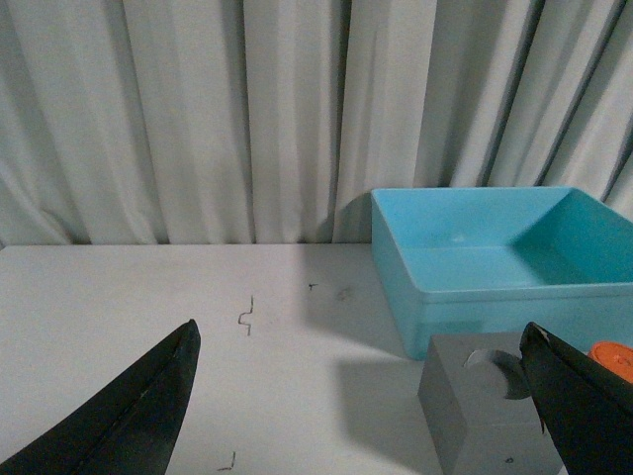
**Question:** Depth check: is the surface at (135,120) in front of the surface at (414,361) from the camera's point of view? True or false?
**Answer:** false

**Question:** depth from camera for the surface at (536,236)
**Answer:** Roughly 24.6 inches.

**Question:** If I'm looking through this camera, how far away is the surface at (79,143)?
**Answer:** About 20.4 inches.

**Question:** Estimate the distance between the camera and the surface at (451,353).
**Answer:** Around 12.9 inches.

